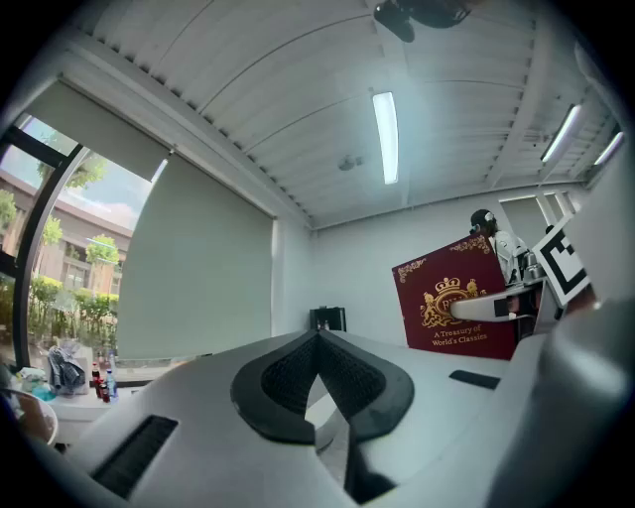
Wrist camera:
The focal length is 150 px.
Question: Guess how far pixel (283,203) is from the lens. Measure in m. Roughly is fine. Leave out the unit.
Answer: 2.34

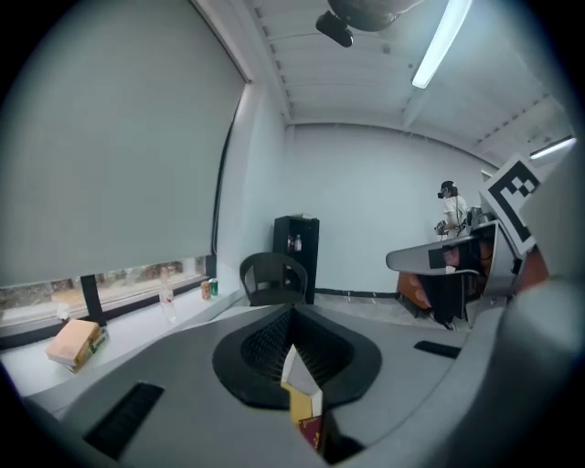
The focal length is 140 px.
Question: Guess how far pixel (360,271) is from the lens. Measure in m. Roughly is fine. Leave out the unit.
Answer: 1.85

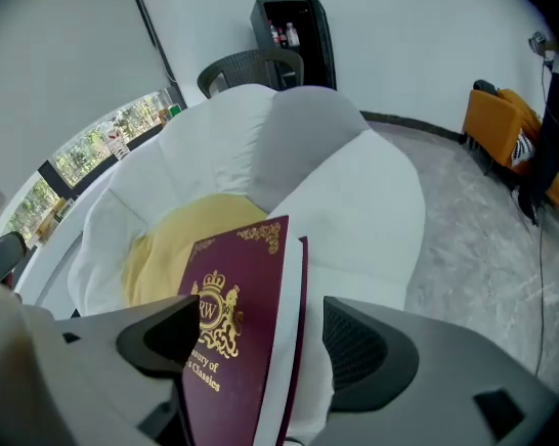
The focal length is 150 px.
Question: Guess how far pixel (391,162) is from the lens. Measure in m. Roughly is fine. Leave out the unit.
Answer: 0.20

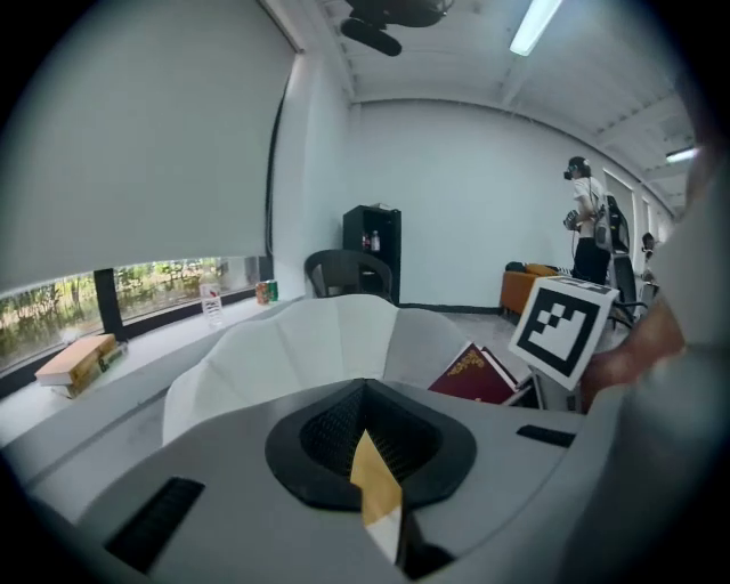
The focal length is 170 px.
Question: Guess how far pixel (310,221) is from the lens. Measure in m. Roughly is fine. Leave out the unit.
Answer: 1.09

